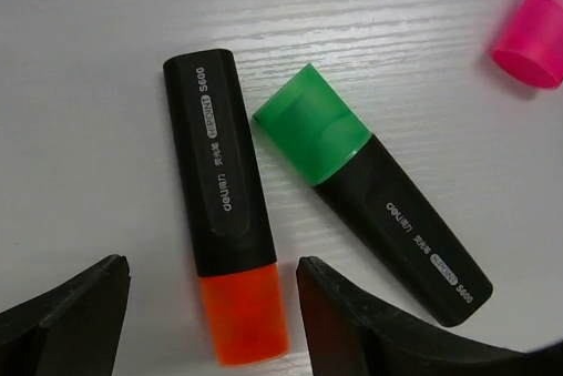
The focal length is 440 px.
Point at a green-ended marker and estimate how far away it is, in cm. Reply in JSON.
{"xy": [341, 160], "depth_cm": 14.0}
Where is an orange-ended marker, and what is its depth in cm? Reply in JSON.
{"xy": [228, 221], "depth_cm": 14.1}
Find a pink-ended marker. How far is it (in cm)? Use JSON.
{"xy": [536, 49], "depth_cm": 14.3}
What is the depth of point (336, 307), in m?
0.098
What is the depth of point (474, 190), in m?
0.159
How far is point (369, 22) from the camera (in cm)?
15.1
